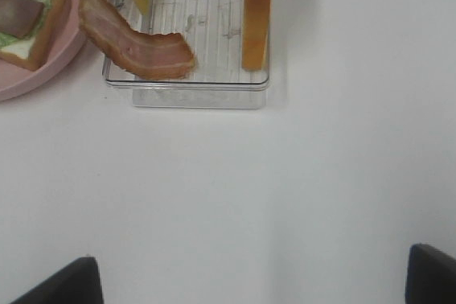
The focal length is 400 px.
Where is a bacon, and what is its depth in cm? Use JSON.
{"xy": [160, 56], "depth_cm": 36.4}
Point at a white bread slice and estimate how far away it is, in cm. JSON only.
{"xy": [33, 60], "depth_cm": 36.0}
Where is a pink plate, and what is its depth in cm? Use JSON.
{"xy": [11, 80], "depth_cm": 36.5}
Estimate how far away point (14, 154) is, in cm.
35.2
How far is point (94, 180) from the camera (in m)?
0.343
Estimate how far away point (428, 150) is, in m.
0.344
